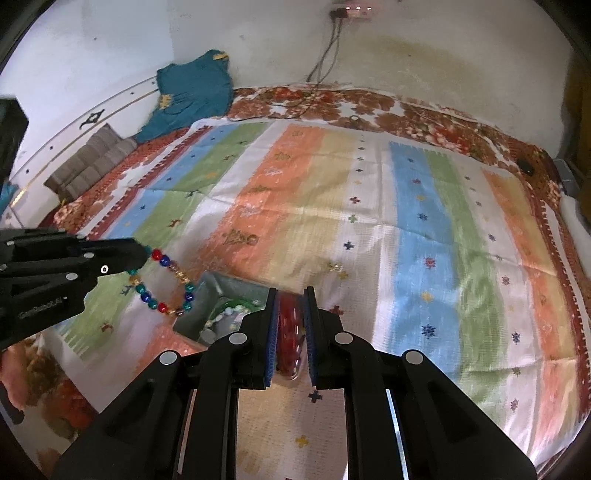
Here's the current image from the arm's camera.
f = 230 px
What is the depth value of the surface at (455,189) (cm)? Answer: I'd estimate 45.8 cm.
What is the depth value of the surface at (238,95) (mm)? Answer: I'd say 867 mm.
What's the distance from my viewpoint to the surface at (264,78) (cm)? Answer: I'd estimate 88.6 cm.
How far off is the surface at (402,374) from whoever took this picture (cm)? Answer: It's 6.0 cm away.
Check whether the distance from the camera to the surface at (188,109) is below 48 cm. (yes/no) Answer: no
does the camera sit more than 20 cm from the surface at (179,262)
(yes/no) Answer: yes
